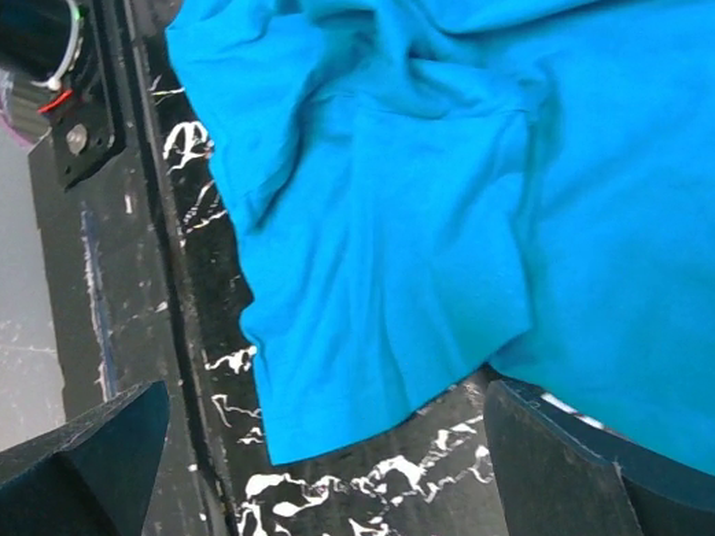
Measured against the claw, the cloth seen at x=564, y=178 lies right.
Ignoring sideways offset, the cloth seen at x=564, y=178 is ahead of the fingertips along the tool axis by 89 mm.
